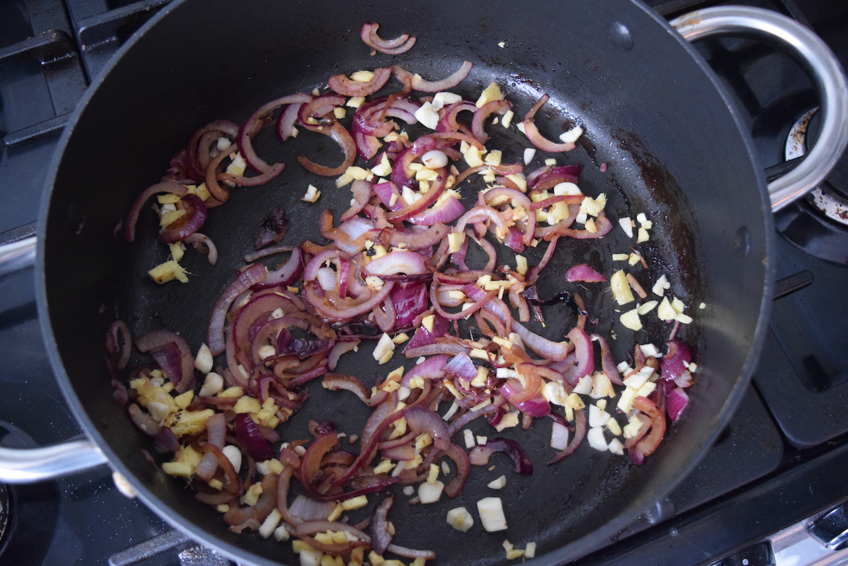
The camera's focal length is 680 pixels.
For this image, determine the depth of the sliced red onion at (344, 309).
Options: 6.3 cm | 17.9 cm | 30.1 cm | 10.6 cm
=> 30.1 cm
